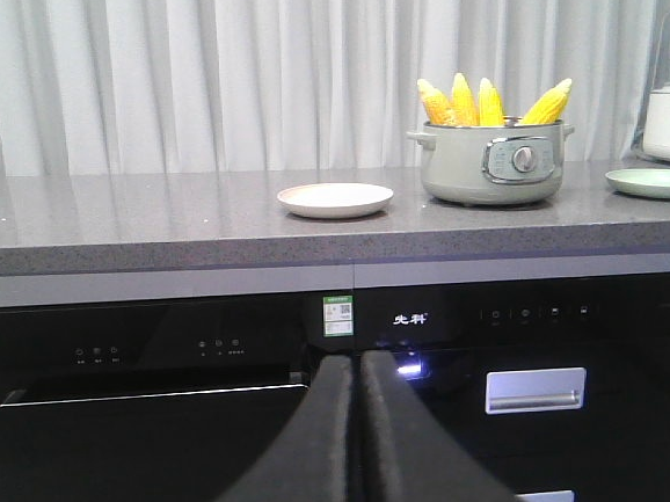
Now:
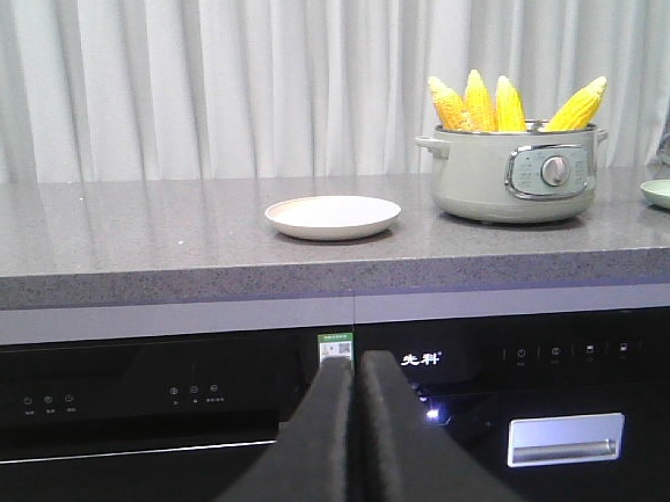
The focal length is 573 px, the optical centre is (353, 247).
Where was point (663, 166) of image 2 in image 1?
[637, 159]
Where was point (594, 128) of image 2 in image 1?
[560, 122]
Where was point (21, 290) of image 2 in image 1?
[78, 256]
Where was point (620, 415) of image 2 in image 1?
[582, 369]
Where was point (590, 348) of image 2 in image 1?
[555, 310]
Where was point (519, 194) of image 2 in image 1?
[495, 179]
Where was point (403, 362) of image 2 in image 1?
[395, 321]
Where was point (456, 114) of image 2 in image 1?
[441, 111]
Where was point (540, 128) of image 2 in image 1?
[516, 123]
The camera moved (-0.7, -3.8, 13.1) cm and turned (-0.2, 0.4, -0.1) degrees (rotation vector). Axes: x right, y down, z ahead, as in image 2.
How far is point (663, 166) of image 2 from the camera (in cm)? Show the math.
In image 1: (637, 159)
Lens distortion: small
Without the rotation = (637, 159) rotated by (0.2, -0.4, 0.1) degrees = (632, 158)
Shift in x = 632 - 663 = -31 px
Pixels from centre = 632 - 353 = 279 px
Depth = (focal length * move right - pixels from centre * move ahead) / shift = (573 * (-0.7) - 279 * 13.1) / (-31) = (-401.1 - 3654.9) / (-31) = -4056 / (-31) = 130.8 cm
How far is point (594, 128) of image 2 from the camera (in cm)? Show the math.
In image 1: (560, 122)
Lens distortion: small
Without the rotation = (560, 122) rotated by (0.2, -0.4, 0.1) degrees = (556, 121)
Shift in x = 556 - 594 = -38 px
Pixels from centre = 556 - 353 = 203 px
Depth = (focal length * move right - pixels from centre * move ahead) / shift = (573 * (-0.7) - 203 * 13.1) / (-38) = (-401.1 - 2659.3) / (-38) = -3060.4 / (-38) = 80.5 cm
